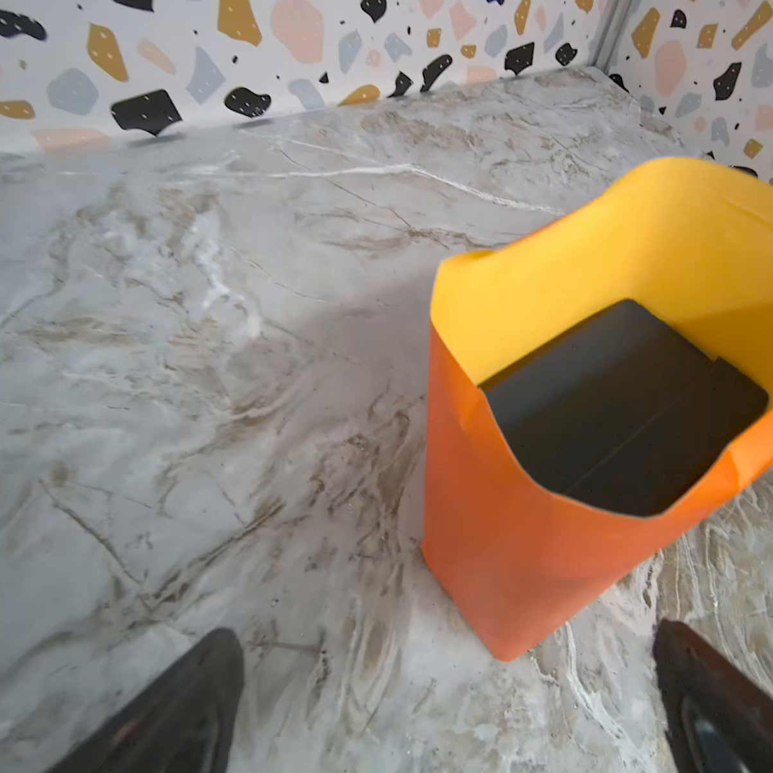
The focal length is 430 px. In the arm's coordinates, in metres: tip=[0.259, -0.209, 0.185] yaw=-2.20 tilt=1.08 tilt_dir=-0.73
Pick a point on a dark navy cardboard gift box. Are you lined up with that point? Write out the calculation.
Dark navy cardboard gift box: at (623, 408)
Spot straight below the gripper: (397, 691)
Offset right in the picture ≈ 0.076 m
Offset up in the picture ≈ 0.085 m
Picture right, in the arm's axes = (cos(yaw), sin(yaw)) = (cos(-2.20), sin(-2.20)) = (-0.589, -0.808)
Picture up, in the arm's axes = (-sin(yaw), cos(yaw)) = (0.808, -0.589)
Move = offset right × picture right + offset up × picture up = 0.076 × (-0.589, -0.808) + 0.085 × (0.808, -0.589) = (0.024, -0.111) m
Target = tip + move = (0.259, -0.209) + (0.024, -0.111) = (0.283, -0.320) m
Distance to move = √(0.024² + (-0.111)²) = 0.114 m
Lined up (within 0.02 m)? 0.114 ≥ 0.02, so no
